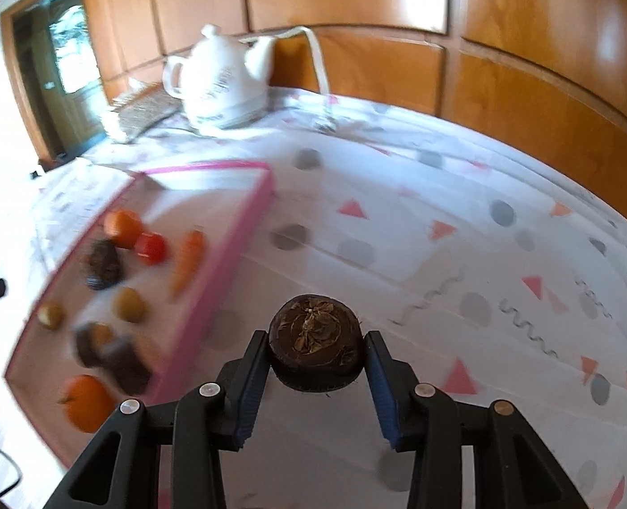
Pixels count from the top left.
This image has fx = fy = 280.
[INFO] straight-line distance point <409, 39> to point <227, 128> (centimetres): 31
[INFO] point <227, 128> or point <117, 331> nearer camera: point <117, 331>
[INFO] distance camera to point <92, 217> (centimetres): 29
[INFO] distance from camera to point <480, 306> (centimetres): 17
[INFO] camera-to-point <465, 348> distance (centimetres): 15
